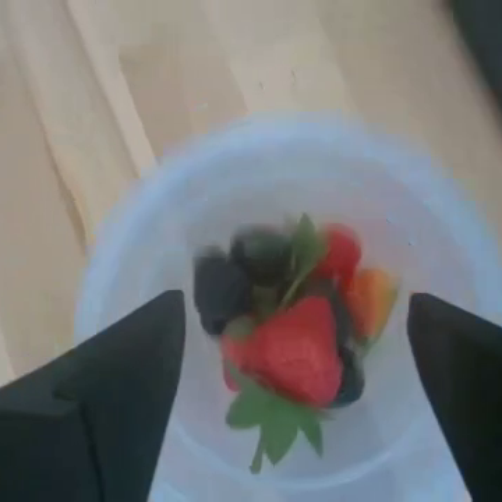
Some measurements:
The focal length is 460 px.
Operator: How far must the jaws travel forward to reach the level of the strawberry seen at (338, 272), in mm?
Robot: 33mm
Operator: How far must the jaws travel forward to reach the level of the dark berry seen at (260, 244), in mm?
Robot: 32mm
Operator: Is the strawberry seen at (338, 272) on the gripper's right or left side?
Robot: right
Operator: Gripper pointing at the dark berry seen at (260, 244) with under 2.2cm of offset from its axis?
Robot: yes
